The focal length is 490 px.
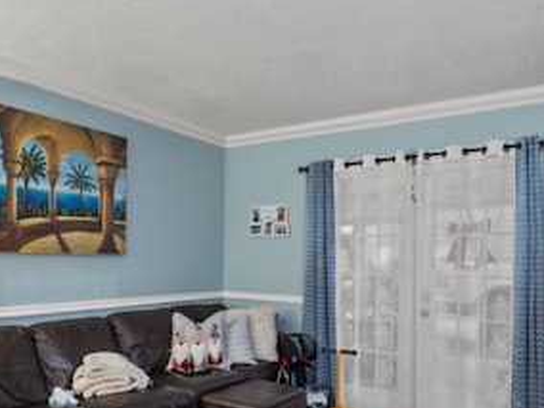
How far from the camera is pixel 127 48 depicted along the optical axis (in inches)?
119

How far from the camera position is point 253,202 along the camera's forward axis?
4.78m

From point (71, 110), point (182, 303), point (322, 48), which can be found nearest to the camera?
point (322, 48)

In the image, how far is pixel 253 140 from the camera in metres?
4.83

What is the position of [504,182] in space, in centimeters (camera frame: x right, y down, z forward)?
(164, -13, 358)

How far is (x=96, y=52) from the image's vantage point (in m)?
3.09

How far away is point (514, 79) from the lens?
344 centimetres

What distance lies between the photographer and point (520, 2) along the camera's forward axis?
2511 millimetres

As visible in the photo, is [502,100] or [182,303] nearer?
[502,100]

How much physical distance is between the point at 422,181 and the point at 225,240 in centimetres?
200

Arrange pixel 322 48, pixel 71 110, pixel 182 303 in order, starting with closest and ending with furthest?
pixel 322 48, pixel 71 110, pixel 182 303

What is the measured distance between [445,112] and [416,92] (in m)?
0.35

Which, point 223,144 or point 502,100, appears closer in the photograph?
point 502,100

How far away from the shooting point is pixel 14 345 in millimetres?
2808

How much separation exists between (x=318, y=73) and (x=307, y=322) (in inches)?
80.5

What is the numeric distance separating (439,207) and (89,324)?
8.81 feet

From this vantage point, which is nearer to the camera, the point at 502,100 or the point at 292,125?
the point at 502,100

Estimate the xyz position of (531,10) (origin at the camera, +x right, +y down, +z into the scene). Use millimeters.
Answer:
(1258, -918, 2579)

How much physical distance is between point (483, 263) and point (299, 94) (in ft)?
5.94

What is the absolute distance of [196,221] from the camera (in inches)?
181

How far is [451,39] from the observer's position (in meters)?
2.88

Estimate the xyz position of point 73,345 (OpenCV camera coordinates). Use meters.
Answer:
(-1.29, 0.93, 3.08)

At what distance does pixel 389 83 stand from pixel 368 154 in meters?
0.81
